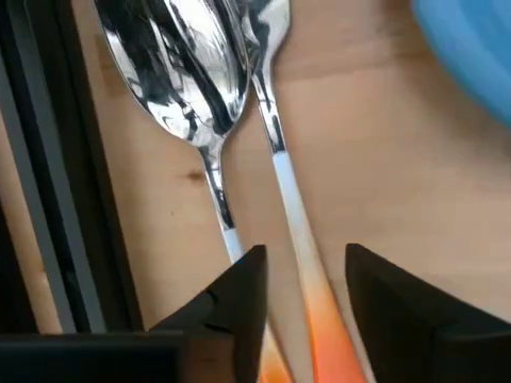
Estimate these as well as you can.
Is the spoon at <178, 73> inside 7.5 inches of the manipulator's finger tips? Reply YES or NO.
YES
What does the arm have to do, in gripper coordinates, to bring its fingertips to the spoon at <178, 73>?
1.7 inches to the left, 2.1 inches up, 1.4 inches forward
